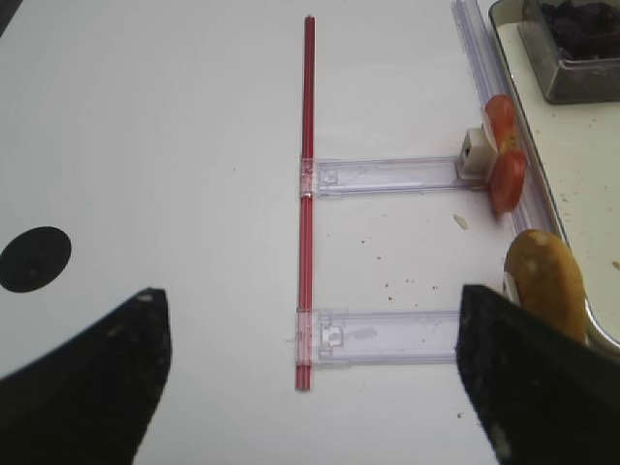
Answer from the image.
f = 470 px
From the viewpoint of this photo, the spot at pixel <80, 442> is 7.8 centimeters away.
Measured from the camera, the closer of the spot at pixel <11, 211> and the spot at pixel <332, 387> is the spot at pixel <332, 387>.
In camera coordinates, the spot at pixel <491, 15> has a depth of 47.8 centimeters.
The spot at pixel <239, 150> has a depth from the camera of 43.3 centimeters.
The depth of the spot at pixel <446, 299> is 33.9 centimeters.
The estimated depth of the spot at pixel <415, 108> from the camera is 44.2 centimeters.
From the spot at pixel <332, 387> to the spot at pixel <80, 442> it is 25.4 centimeters.
